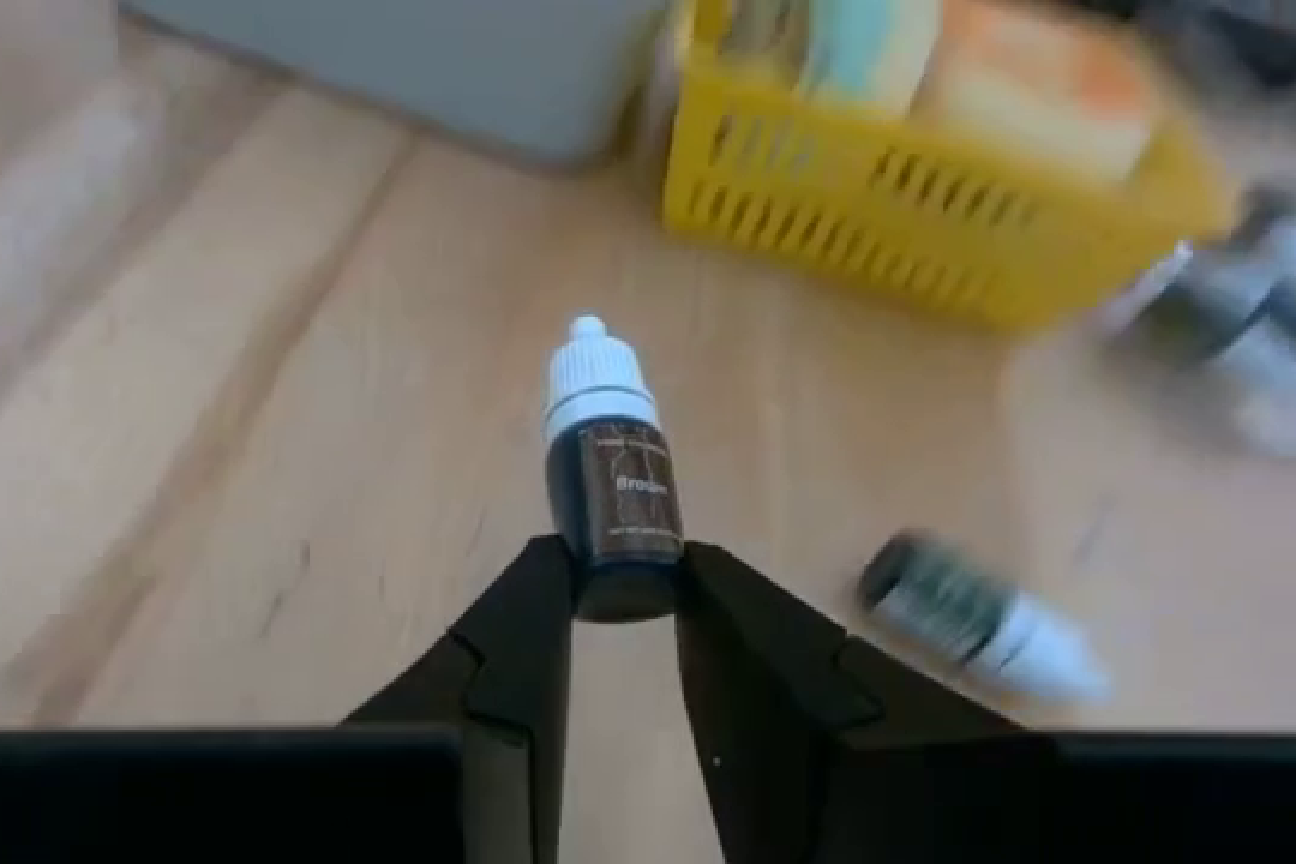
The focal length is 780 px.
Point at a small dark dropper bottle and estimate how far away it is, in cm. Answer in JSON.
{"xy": [610, 476], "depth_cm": 10.2}
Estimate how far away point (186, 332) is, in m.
0.179
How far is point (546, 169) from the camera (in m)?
0.247
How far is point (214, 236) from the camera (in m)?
0.200
